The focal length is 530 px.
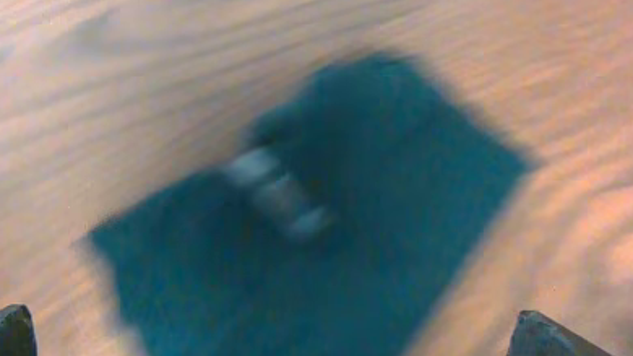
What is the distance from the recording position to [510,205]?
287 millimetres

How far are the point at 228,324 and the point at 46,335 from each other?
0.091 m

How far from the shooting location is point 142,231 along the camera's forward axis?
0.276m

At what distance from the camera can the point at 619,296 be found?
0.270 meters

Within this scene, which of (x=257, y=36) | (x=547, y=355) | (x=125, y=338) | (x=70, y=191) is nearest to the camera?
(x=547, y=355)

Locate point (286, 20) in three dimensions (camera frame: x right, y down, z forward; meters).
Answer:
(-0.020, -0.100, 0.332)

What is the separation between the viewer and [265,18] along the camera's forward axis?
0.332 meters

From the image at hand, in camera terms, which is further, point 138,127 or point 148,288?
point 138,127

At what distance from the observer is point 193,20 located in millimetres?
331

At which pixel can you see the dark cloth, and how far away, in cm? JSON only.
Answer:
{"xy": [309, 259], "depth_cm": 27.3}

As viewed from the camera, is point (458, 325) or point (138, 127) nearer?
point (458, 325)

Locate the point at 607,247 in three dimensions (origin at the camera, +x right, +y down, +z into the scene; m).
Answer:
(0.146, 0.035, 0.280)

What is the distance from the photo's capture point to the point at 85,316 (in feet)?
0.847

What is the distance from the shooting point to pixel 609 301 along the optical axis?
10.59 inches

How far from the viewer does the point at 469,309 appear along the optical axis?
0.871ft

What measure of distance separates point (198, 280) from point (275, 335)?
48 mm

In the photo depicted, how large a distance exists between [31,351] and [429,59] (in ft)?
0.913

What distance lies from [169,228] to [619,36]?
0.951ft
